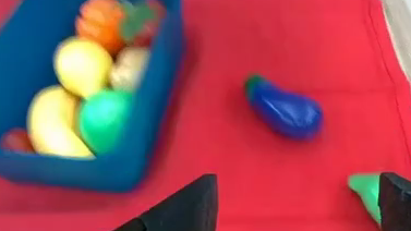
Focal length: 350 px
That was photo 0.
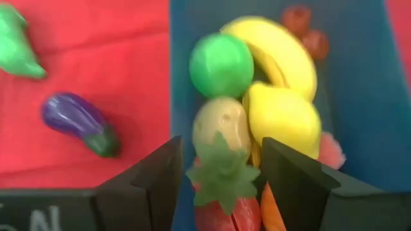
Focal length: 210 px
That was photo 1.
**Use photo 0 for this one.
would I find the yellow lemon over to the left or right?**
left

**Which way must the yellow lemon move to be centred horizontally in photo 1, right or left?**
left

